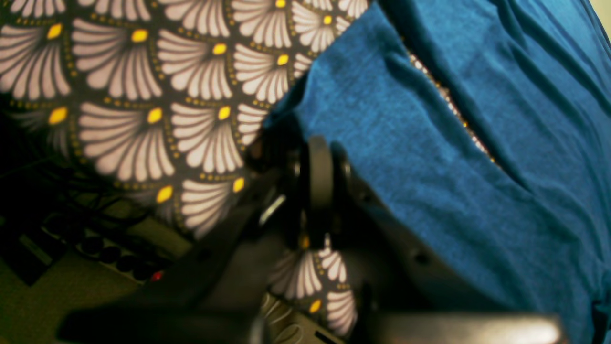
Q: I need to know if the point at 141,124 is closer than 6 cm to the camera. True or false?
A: false
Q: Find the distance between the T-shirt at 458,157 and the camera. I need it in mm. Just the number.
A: 176
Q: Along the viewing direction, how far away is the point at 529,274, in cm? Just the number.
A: 20.0
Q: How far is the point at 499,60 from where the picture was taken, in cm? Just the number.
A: 21.2
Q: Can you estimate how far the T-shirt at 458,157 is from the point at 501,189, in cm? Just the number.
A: 5.3
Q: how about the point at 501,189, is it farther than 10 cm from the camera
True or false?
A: true
